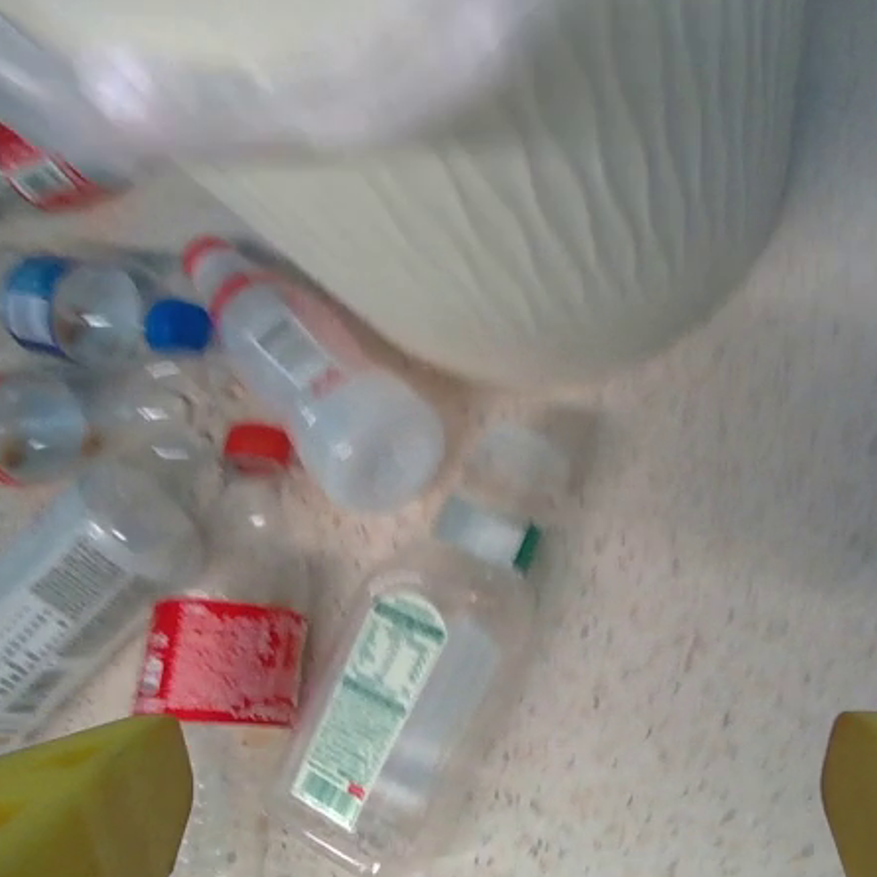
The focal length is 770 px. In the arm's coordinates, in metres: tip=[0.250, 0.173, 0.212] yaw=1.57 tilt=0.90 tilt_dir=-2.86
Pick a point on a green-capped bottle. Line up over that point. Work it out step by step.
Green-capped bottle: pixel (401, 708)
Spot straight below the gripper: (697, 775)
Gap right in the picture ≈ -0.088 m
Gap up in the picture ≈ 0.021 m
Picture right, in the arm's axes = (cos(yaw), sin(yaw)) = (cos(1.57), sin(1.57)) = (0.001, 1.000)
Picture up, in the arm's axes = (-sin(yaw), cos(yaw)) = (-1.000, 0.001)
Move = gap right * picture right + gap up * picture up = -0.088 * (0.001, 1.000) + 0.021 * (-1.000, 0.001) = (-0.021, -0.088) m
Target = tip + move = (0.250, 0.173) + (-0.021, -0.088) = (0.229, 0.085) m
Distance to move = sqrt((-0.021)^2 + (-0.088)^2) = 0.090 m
Already lined up (within 0.02 m)? 0.090 >= 0.02, so no
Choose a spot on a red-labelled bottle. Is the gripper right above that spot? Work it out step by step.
Red-labelled bottle: pixel (223, 659)
Spot straight below the gripper: (697, 775)
Gap right in the picture ≈ -0.164 m
Gap up in the picture ≈ 0.042 m
Picture right, in the arm's axes = (cos(yaw), sin(yaw)) = (cos(1.57), sin(1.57)) = (0.001, 1.000)
Picture up, in the arm's axes = (-sin(yaw), cos(yaw)) = (-1.000, 0.001)
Move = gap right * picture right + gap up * picture up = -0.164 * (0.001, 1.000) + 0.042 * (-1.000, 0.001) = (-0.042, -0.164) m
Target = tip + move = (0.250, 0.173) + (-0.042, -0.164) = (0.208, 0.009) m
Distance to move = sqrt((-0.042)^2 + (-0.164)^2) = 0.169 m
Lined up (within 0.02 m)? 0.169 >= 0.02, so no
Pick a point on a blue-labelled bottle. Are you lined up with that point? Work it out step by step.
Blue-labelled bottle: pixel (67, 304)
Spot straight below the gripper: (697, 775)
Gap right in the picture ≈ -0.287 m
Gap up in the picture ≈ 0.229 m
Picture right, in the arm's axes = (cos(yaw), sin(yaw)) = (cos(1.57), sin(1.57)) = (0.001, 1.000)
Picture up, in the arm's axes = (-sin(yaw), cos(yaw)) = (-1.000, 0.001)
Move = gap right * picture right + gap up * picture up = -0.287 * (0.001, 1.000) + 0.229 * (-1.000, 0.001) = (-0.229, -0.287) m
Target = tip + move = (0.250, 0.173) + (-0.229, -0.287) = (0.021, -0.114) m
Distance to move = sqrt((-0.229)^2 + (-0.287)^2) = 0.367 m
Lined up (within 0.02 m)? 0.367 >= 0.02, so no
